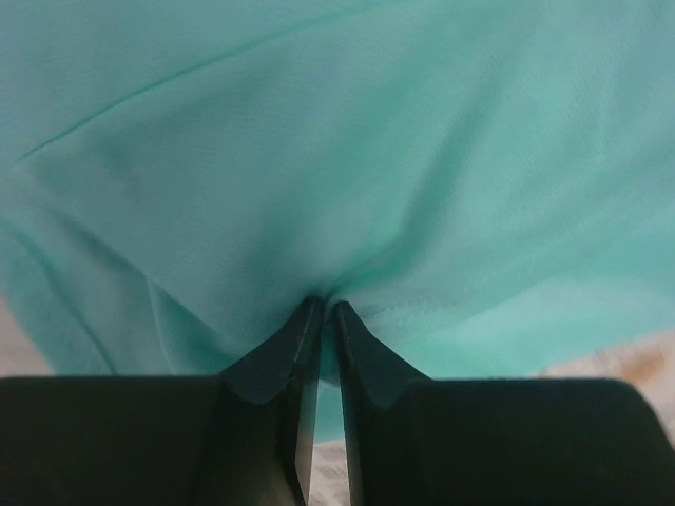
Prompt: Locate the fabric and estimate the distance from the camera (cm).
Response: 316,190, 13.6 centimeters

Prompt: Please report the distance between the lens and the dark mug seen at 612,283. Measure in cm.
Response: no dark mug in view

